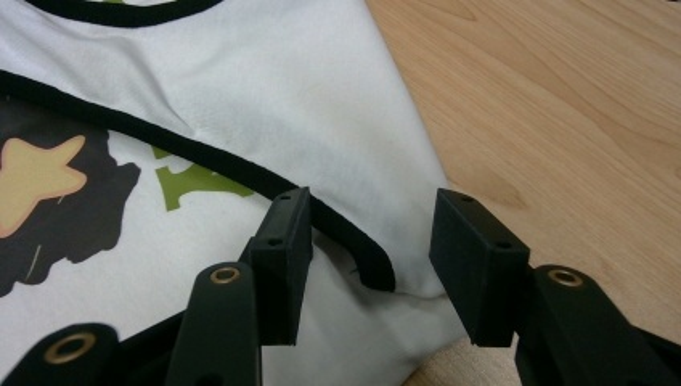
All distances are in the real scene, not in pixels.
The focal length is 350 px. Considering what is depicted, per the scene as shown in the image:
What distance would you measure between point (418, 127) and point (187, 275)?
0.271 ft

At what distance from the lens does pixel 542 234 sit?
0.375 feet

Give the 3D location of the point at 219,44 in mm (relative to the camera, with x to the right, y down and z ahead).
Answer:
(-44, -54, 128)

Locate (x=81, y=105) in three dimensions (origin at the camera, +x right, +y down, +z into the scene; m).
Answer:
(-0.088, -0.030, 0.118)

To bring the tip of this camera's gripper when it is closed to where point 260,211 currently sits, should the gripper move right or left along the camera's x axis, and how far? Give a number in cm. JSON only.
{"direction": "left", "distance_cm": 3.3}

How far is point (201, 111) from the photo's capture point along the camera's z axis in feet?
0.36

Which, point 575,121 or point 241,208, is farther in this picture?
point 575,121

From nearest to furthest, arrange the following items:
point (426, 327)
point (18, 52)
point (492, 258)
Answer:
point (492, 258)
point (426, 327)
point (18, 52)

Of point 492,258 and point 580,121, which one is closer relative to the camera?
point 492,258

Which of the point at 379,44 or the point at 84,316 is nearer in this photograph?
the point at 84,316

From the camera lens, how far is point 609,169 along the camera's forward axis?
0.412 feet

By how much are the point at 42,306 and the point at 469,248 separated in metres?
0.12

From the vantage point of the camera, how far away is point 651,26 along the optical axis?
0.16 m

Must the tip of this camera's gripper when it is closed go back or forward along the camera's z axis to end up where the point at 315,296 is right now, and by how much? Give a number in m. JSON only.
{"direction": "back", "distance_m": 0.023}

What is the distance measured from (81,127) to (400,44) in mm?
127

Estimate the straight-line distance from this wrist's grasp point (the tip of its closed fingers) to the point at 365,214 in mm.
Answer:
16

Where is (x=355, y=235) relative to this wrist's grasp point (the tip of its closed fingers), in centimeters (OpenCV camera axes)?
(-0.5, 0.5, -2.0)

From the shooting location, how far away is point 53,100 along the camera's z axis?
0.383 ft

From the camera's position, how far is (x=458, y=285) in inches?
3.05

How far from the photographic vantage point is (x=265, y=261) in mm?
66

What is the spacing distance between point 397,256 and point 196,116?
0.07 meters

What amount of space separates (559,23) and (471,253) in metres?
0.14

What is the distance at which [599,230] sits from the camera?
0.379 ft

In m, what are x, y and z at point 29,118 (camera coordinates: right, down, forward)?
(-0.111, -0.027, 0.125)

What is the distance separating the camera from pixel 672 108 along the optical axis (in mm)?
139

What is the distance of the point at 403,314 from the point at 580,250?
0.07 meters

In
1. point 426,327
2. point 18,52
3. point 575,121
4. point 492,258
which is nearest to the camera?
point 492,258
